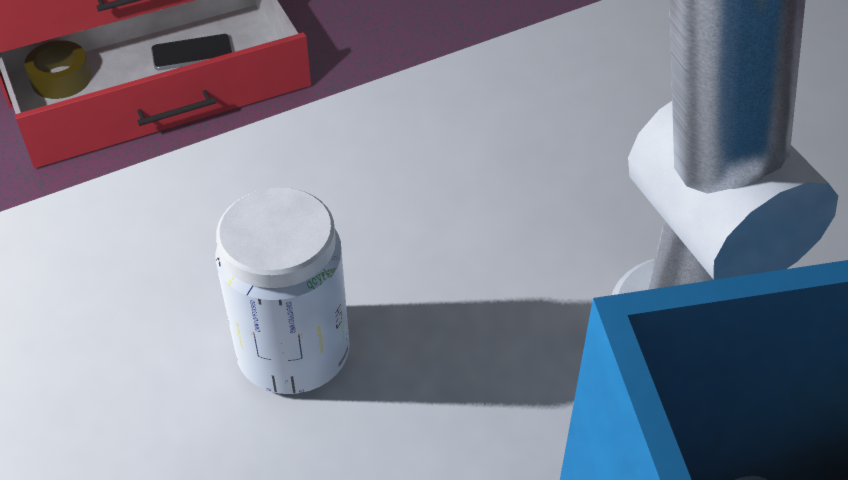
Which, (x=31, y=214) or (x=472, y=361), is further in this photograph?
(x=31, y=214)

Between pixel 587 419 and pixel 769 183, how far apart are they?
6.22 inches

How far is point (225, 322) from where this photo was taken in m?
0.73

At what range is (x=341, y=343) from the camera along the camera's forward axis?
0.68 meters

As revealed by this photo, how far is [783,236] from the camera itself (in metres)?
0.58

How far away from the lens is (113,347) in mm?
713

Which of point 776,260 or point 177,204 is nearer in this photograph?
point 776,260

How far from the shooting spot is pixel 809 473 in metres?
0.59

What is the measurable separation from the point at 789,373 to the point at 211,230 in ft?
1.39

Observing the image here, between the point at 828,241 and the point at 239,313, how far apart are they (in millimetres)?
415

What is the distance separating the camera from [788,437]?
557 mm

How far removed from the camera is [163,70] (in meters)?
2.06

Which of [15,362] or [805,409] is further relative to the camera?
[15,362]

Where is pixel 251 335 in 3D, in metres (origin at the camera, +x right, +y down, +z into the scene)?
(-0.100, 0.056, 0.644)

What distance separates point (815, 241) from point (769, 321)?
0.14 m

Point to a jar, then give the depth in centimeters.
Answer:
(283, 289), 61.3 centimeters

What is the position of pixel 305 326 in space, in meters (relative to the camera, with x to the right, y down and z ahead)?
(-0.068, 0.050, 0.637)

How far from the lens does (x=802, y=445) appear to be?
567 millimetres
